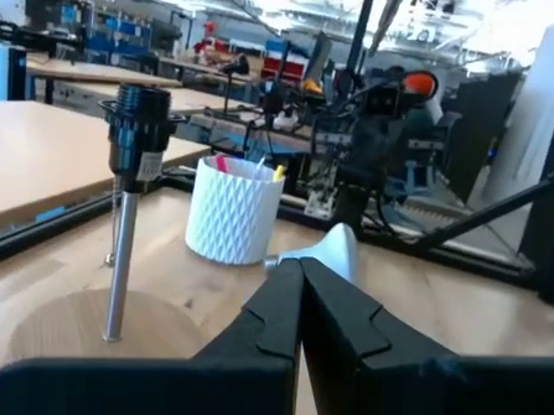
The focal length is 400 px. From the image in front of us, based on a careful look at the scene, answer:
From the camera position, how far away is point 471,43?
15.718 feet

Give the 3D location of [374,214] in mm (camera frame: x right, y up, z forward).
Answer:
(186, -14, 769)

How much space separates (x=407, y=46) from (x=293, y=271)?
5.503 meters

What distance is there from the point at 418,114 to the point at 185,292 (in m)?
0.384

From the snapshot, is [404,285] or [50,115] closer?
[404,285]

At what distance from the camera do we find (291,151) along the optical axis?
83.85 inches

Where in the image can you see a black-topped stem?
(138, 118)

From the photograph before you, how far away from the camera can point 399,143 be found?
1.759ft

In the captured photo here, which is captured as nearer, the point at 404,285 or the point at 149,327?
the point at 149,327

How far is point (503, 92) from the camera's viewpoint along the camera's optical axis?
14.646 ft

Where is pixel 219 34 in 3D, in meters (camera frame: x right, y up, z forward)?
(-0.707, 2.145, 4.925)

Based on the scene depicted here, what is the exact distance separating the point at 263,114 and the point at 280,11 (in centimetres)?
307.3

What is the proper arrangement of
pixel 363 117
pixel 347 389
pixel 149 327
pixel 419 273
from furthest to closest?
1. pixel 419 273
2. pixel 363 117
3. pixel 149 327
4. pixel 347 389

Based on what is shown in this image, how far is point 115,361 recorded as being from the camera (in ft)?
0.113

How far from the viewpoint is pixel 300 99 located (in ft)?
8.687

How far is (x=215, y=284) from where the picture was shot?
0.478 m

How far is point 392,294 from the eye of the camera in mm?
564

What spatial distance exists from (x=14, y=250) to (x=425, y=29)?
17.611 feet
